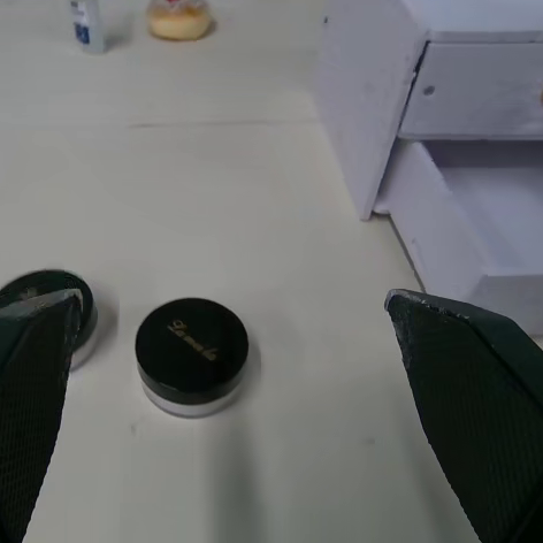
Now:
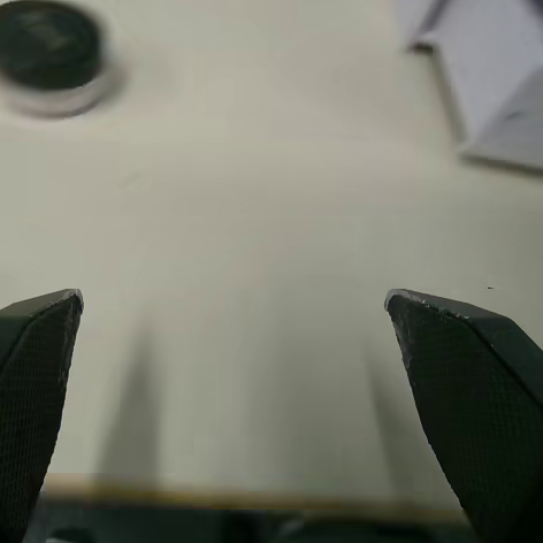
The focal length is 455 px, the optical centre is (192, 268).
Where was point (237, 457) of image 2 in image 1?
out of view
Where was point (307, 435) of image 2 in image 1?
out of view
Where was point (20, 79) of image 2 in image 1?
hidden
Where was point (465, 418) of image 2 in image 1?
on the gripper
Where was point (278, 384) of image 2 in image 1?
out of view
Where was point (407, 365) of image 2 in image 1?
on the gripper
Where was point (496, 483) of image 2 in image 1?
on the gripper
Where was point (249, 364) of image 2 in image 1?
out of view
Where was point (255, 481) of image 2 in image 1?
out of view
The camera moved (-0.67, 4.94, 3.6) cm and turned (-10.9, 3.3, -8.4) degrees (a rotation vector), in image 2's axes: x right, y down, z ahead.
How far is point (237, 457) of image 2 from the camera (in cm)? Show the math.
Match in image 1: out of view, so can't triangulate
Estimated depth ≈ 13.0 cm
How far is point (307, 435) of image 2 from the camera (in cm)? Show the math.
Match in image 1: out of view, so can't triangulate
Estimated depth ≈ 13.4 cm
